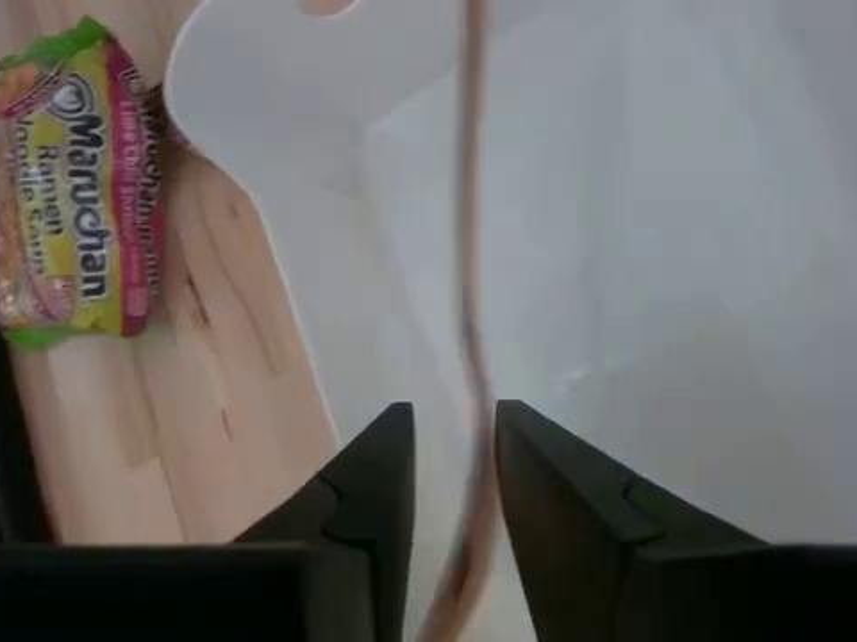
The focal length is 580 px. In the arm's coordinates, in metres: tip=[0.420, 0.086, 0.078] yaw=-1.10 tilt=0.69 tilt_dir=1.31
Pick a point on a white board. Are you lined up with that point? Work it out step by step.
White board: pixel (673, 268)
Where the gripper would land if lowered straight down: (577, 408)
Offset right in the picture ≈ 0.028 m
Offset up in the picture ≈ 0.040 m
Picture right, in the arm's axes = (cos(yaw), sin(yaw)) = (cos(-1.10), sin(-1.10)) = (0.454, -0.891)
Picture up, in the arm's axes = (-sin(yaw), cos(yaw)) = (0.891, 0.454)
Move = offset right * picture right + offset up * picture up = 0.028 * (0.454, -0.891) + 0.040 * (0.891, 0.454) = (0.048, -0.007) m
New position = tip + move = (0.420, 0.086) + (0.048, -0.007) = (0.468, 0.079) m
Length of the move = sqrt(0.048^2 + (-0.007)^2) = 0.049 m
Lined up (within 0.02 m)? 0.049 >= 0.02, so no
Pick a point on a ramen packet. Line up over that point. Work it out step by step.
Ramen packet: pixel (75, 179)
Where the gripper would land if lowered straight down: (577, 408)
Offset right in the picture ≈ -0.195 m
Offset up in the picture ≈ 0.094 m
Picture right, in the arm's axes = (cos(yaw), sin(yaw)) = (cos(-1.10), sin(-1.10)) = (0.454, -0.891)
Picture up, in the arm's axes = (-sin(yaw), cos(yaw)) = (0.891, 0.454)
Move = offset right * picture right + offset up * picture up = -0.195 * (0.454, -0.891) + 0.094 * (0.891, 0.454) = (-0.005, 0.216) m
New position = tip + move = (0.420, 0.086) + (-0.005, 0.216) = (0.415, 0.302) m
Length of the move = sqrt((-0.005)^2 + 0.216^2) = 0.216 m
Lined up before moving (within 0.02 m)? 0.216 >= 0.02, so no
